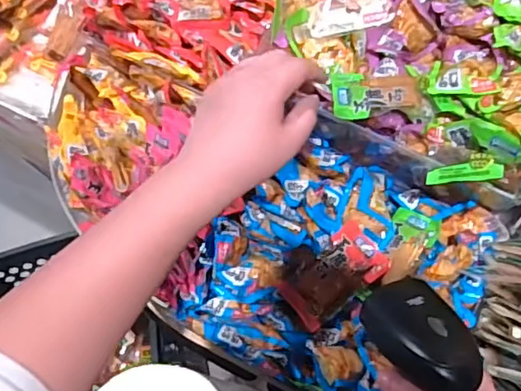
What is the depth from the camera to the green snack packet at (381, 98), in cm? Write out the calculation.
Edge pixels: (331, 107), (432, 106)
Actual size across the view: about 9.6 cm
Size in the image = sqrt((432 - 331)^2 + (107 - 106)^2) = 101 px
Focal length: about 570 px
Distance = focal length * actual size / size in the image = 570 * 9.6 / 101 = 54.2 cm
